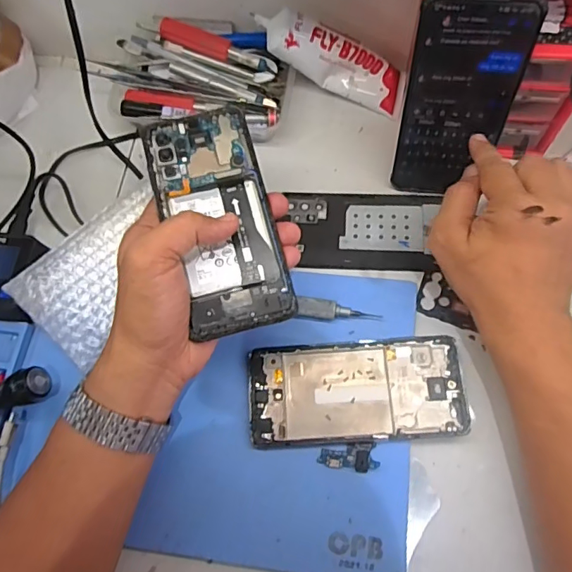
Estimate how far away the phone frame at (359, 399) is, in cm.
37.7
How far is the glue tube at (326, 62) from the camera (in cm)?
45.5
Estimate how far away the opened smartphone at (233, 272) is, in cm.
33.9
